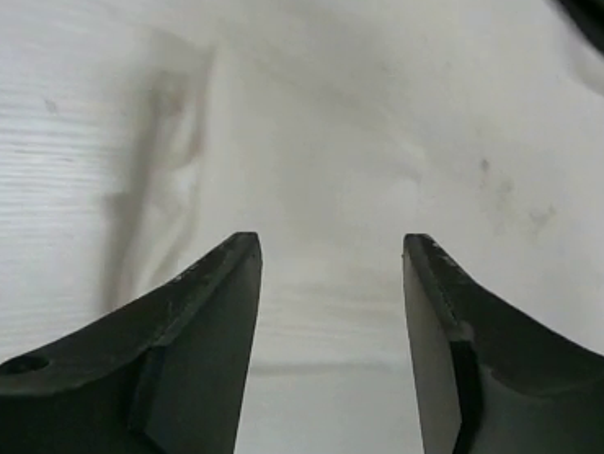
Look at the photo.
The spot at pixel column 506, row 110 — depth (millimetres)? Estimated at 482 mm.
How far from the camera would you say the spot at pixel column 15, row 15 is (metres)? The spot at pixel column 15, row 15 sits about 0.240 m away.
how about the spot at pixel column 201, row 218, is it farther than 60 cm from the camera no
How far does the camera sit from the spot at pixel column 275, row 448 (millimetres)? Roughly 296 mm.
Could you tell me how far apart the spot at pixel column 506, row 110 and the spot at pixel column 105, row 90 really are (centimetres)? Estimated: 32.8 cm.
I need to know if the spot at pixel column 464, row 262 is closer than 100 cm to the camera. yes
